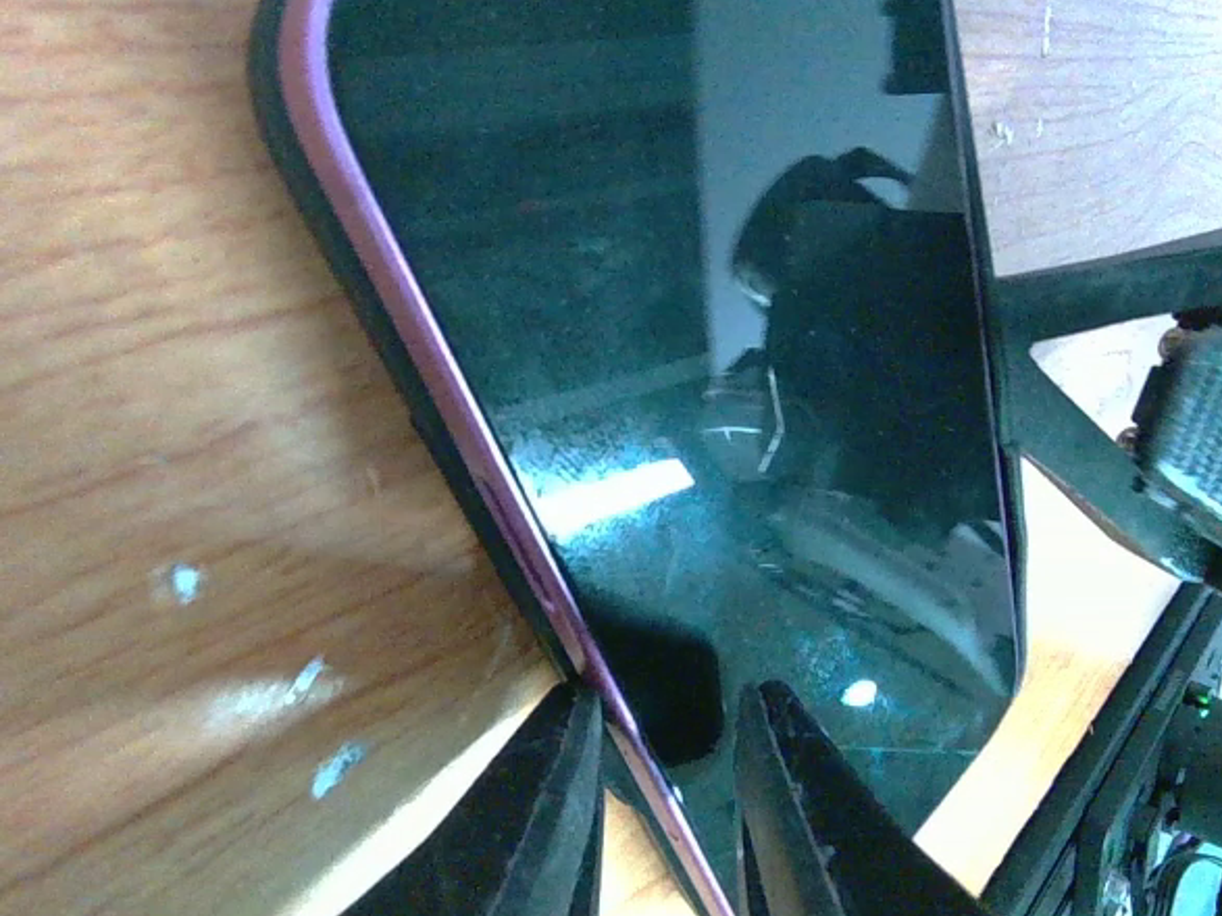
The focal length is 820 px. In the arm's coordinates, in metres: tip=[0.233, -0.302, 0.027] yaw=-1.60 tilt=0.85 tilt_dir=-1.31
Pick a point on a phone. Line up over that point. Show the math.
Phone: at (635, 192)
Spot straight below the gripper: (664, 728)
Error right in the image ≈ -0.003 m
Error up in the image ≈ 0.061 m
Image right, in the arm's axes = (cos(yaw), sin(yaw)) = (cos(-1.60), sin(-1.60)) = (-0.029, -1.000)
Image up, in the arm's axes = (-sin(yaw), cos(yaw)) = (1.000, -0.029)
Move = error right * image right + error up * image up = -0.003 * (-0.029, -1.000) + 0.061 * (1.000, -0.029) = (0.061, 0.001) m
Target = tip + move = (0.233, -0.302) + (0.061, 0.001) = (0.294, -0.301) m
Length of the move = sqrt(0.061^2 + 0.001^2) = 0.061 m
Lined up before the move (within 0.02 m)? 0.061 >= 0.02, so no
